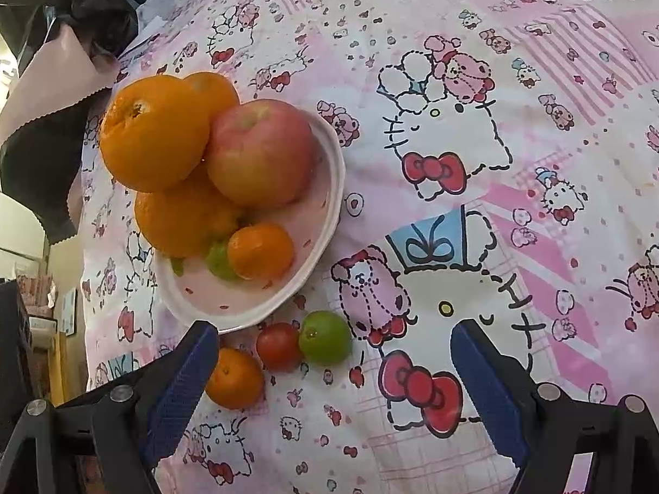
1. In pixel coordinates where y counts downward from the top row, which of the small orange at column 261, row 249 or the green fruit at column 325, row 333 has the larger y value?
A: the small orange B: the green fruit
B
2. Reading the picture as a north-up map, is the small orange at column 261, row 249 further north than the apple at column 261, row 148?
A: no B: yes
A
